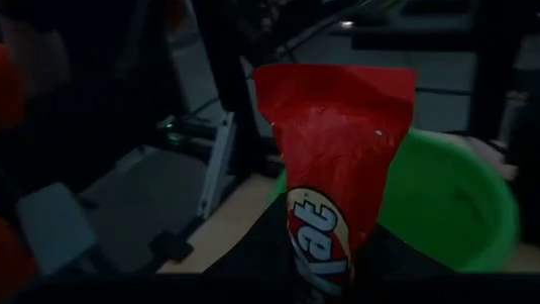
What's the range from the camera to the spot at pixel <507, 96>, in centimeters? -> I'd say 71.1 centimeters.
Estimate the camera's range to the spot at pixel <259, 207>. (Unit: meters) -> Around 0.449 meters.
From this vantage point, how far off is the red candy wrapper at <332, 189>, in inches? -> 2.8 inches, roughly.
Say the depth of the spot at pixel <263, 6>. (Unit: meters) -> 3.220 meters or so.
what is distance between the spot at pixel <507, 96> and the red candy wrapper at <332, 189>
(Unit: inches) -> That's roughly 32.9 inches.
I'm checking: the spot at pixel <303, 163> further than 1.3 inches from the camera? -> Yes
